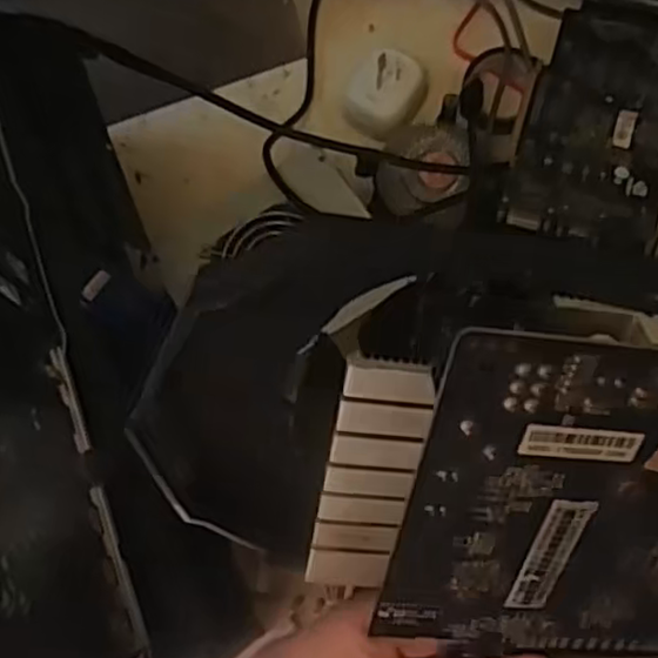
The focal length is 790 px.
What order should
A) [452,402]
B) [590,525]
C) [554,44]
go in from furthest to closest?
[554,44] → [590,525] → [452,402]

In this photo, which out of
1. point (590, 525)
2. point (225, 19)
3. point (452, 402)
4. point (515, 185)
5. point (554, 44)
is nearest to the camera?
point (452, 402)

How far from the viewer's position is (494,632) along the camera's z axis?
195 mm

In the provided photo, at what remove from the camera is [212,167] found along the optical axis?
617 mm

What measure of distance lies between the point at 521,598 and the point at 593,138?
1.411 ft

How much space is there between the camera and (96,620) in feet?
1.08

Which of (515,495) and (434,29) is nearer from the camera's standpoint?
(515,495)

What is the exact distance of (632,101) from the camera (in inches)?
21.91

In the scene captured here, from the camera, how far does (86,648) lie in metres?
0.32

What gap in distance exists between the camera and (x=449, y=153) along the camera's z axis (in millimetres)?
575

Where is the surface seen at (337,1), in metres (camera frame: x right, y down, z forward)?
(0.009, -0.250, 0.646)

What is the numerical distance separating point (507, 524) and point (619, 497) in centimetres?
2.5

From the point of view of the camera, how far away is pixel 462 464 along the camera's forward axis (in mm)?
157

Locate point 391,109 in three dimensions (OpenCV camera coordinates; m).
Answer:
(0.048, -0.160, 0.603)

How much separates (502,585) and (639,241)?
15.14 inches

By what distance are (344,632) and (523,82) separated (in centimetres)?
47.3

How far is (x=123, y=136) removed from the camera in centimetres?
63.4

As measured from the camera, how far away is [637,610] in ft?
0.63

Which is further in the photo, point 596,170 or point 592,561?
point 596,170

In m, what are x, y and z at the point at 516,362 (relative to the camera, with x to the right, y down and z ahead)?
(0.034, 0.006, 0.142)

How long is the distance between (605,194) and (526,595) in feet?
1.28

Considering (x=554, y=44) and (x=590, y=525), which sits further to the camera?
(x=554, y=44)
